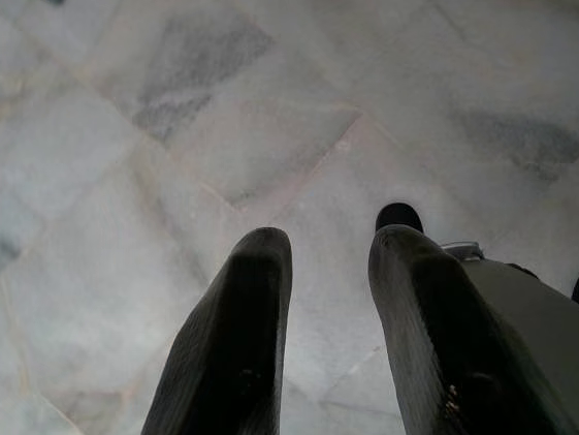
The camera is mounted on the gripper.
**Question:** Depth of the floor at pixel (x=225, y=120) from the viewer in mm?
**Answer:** 680 mm

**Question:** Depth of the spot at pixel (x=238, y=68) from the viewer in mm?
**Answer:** 676 mm

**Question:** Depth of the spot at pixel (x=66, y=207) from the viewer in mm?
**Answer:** 732 mm

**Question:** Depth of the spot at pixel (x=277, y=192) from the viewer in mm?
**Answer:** 668 mm

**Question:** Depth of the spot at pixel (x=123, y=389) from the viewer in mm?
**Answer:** 726 mm

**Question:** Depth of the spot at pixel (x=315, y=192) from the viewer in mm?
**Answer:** 658 mm

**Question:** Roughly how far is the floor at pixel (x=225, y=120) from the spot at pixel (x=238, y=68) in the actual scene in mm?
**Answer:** 86 mm

